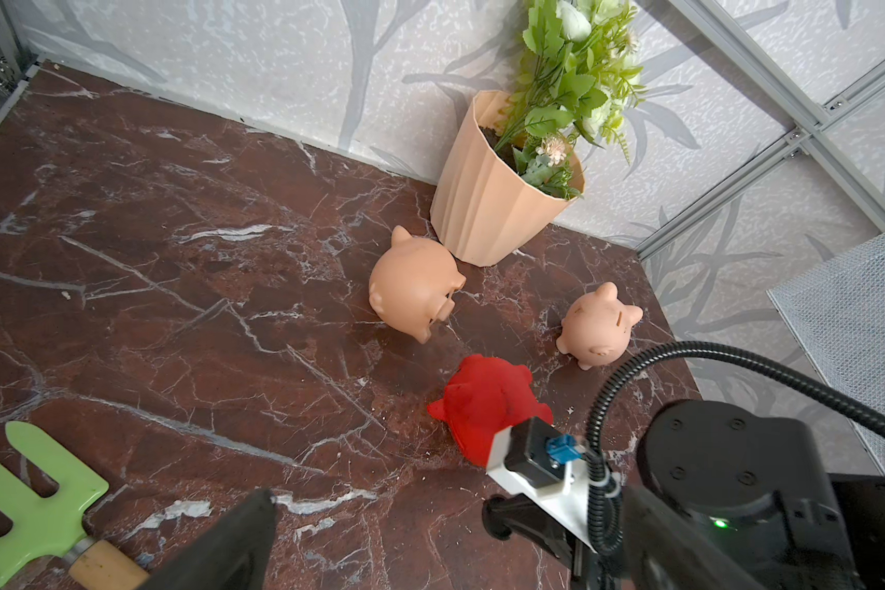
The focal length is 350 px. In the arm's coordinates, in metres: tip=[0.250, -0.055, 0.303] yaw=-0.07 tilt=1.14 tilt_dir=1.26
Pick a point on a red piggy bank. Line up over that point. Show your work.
Red piggy bank: at (487, 403)
Where the gripper would land: (290, 550)
Offset right in the image ≈ 0.153 m
Offset up in the image ≈ 0.120 m
Image right, in the arm's axes = (cos(yaw), sin(yaw)) = (cos(-0.07), sin(-0.07)) = (0.998, -0.070)
Image up, in the arm's axes = (-sin(yaw), cos(yaw)) = (0.070, 0.998)
Move = offset right × image right + offset up × image up = 0.153 × (0.998, -0.070) + 0.120 × (0.070, 0.998) = (0.161, 0.109) m
New position = tip + move = (0.250, -0.055) + (0.161, 0.109) = (0.411, 0.054) m
Length of the move = √(0.161² + 0.109²) = 0.194 m
Lined up to begin with (within 0.02 m)? 0.194 ≥ 0.02, so no
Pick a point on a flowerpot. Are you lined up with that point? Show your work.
Flowerpot: at (491, 212)
Where the gripper would land: (290, 550)
Offset right in the image ≈ 0.158 m
Offset up in the image ≈ 0.365 m
Image right, in the arm's axes = (cos(yaw), sin(yaw)) = (cos(-0.07), sin(-0.07)) = (0.998, -0.070)
Image up, in the arm's axes = (-sin(yaw), cos(yaw)) = (0.070, 0.998)
Move = offset right × image right + offset up × image up = 0.158 × (0.998, -0.070) + 0.365 × (0.070, 0.998) = (0.183, 0.353) m
New position = tip + move = (0.250, -0.055) + (0.183, 0.353) = (0.433, 0.298) m
Length of the move = √(0.183² + 0.353²) = 0.398 m
Lined up (within 0.02 m)? 0.398 ≥ 0.02, so no
